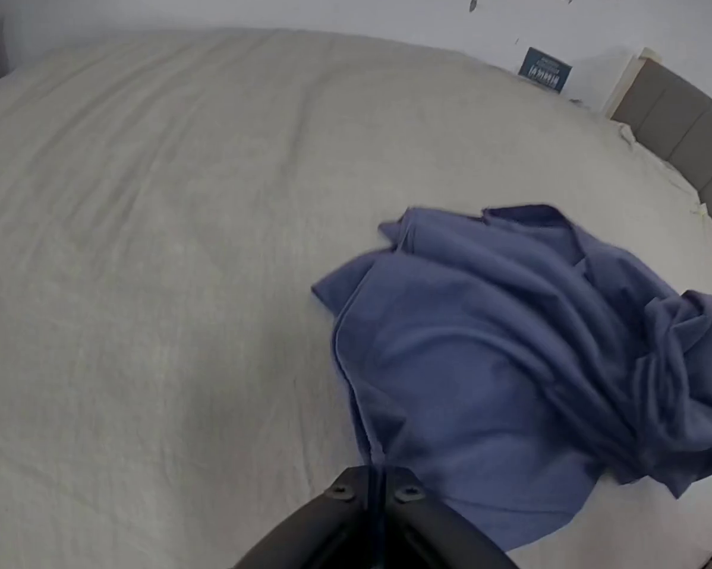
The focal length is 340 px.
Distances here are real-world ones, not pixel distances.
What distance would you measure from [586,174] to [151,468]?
2.009 feet

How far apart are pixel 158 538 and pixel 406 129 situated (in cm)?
42.3

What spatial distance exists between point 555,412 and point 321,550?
0.17m

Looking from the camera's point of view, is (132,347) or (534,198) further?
(534,198)

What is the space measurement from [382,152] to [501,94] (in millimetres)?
469

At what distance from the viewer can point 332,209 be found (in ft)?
0.84

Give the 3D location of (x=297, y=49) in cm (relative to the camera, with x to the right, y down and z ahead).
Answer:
(-11.9, -46.1, 55.4)

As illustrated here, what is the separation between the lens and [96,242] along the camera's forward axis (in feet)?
0.67

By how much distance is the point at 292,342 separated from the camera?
0.18m

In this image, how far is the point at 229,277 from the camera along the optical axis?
20.5cm

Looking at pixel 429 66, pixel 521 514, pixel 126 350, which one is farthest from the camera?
pixel 429 66

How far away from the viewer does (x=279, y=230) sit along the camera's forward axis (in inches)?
9.26

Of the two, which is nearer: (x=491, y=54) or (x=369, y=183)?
(x=369, y=183)

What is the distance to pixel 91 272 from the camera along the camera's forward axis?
0.19 m

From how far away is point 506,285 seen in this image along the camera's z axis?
196 mm

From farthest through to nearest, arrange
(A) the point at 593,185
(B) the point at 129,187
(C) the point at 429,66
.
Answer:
(C) the point at 429,66 > (A) the point at 593,185 > (B) the point at 129,187

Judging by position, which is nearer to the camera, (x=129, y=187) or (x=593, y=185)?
(x=129, y=187)

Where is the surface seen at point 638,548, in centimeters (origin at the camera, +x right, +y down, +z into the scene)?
(19.2, 17.5, 12.2)

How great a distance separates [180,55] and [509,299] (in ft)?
2.22

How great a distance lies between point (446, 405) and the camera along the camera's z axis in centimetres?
15.9

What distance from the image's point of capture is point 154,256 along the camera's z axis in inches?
8.10

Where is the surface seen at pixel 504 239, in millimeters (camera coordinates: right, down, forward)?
(99, -32, 213)

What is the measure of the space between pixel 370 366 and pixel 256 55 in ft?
1.92
